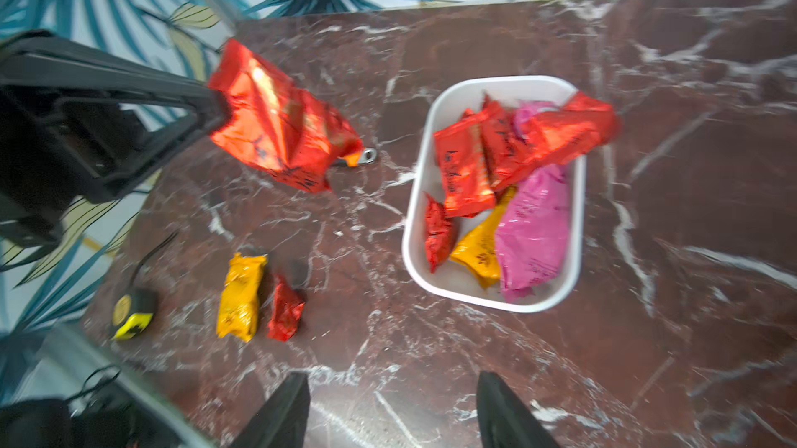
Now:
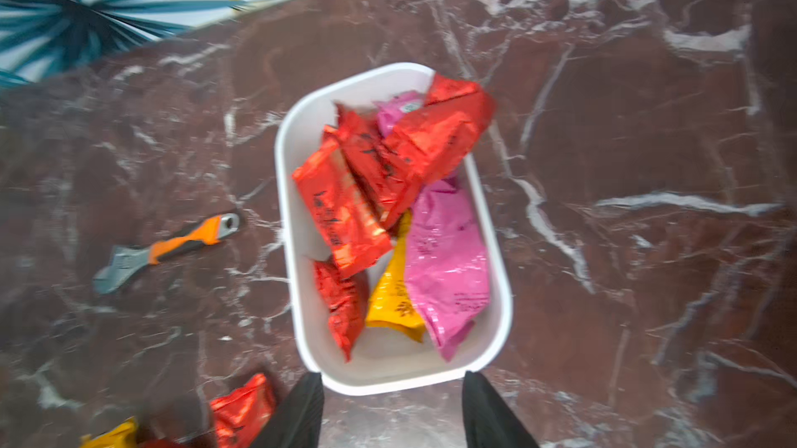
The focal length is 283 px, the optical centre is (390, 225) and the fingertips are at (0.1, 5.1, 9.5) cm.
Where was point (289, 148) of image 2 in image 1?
[438, 114]
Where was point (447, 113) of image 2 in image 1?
[578, 119]
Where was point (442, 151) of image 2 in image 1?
[564, 146]
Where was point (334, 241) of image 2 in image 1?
[450, 189]
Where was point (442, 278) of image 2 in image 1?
[525, 242]
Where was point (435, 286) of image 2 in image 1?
[516, 246]
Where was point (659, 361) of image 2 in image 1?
[694, 395]
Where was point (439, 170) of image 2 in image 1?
[556, 159]
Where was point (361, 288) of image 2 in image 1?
[454, 232]
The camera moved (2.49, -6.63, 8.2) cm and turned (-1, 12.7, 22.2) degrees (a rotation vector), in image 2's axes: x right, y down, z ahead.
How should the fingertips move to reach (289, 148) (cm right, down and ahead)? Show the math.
Match in image 1: (438, 114)
Lens distortion: small, but non-square pixels can throw off triangulation
Depth by eye: about 26.7 cm
Right of the camera: about -9.5 cm
Down from the camera: about -6.8 cm
From the fingertips = (right, down, depth) - fingertips = (-9.5, -6.8, 26.7) - (0.1, 5.1, 9.5) = (-9.6, -11.9, 17.2) cm
Would the fingertips close on that exact spot? no
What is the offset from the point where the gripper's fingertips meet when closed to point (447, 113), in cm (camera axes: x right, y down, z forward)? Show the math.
Match in image 1: (578, 119)
Lens distortion: small
Corrected for the turn = (578, 119) rotated by (1, -12.7, -22.2) degrees = (453, 77)
Shift in y = 77 - 113 = -36 px
Pixels from centre = 77 - 225 = -148 px
Depth = (focal length * move down - pixels from centre * move ahead) / shift = (283 * (-6.63) - (-148) * 8.2) / (-36) = (-1876.29 - (-1213.6)) / (-36) = -662.69 / (-36) = 18.4 cm
Right of the camera: about 3.8 cm
Down from the camera: about -6.8 cm
From the fingertips = (right, down, depth) - fingertips = (3.8, -6.8, 18.4) - (0.1, 5.1, 9.5) = (3.7, -11.9, 8.9) cm
Would the fingertips close on that exact spot? no
